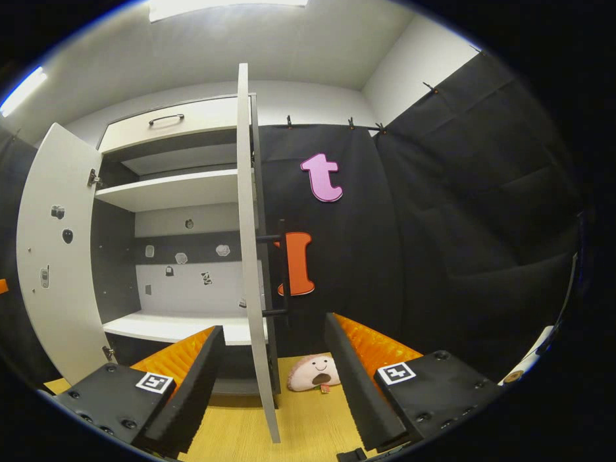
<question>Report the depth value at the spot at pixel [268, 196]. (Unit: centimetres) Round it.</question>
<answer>Approximately 102 cm</answer>
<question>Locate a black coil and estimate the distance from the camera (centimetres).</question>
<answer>I can't see the black coil here.</answer>
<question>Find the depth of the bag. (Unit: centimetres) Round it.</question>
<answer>The camera can't see the bag from here.</answer>
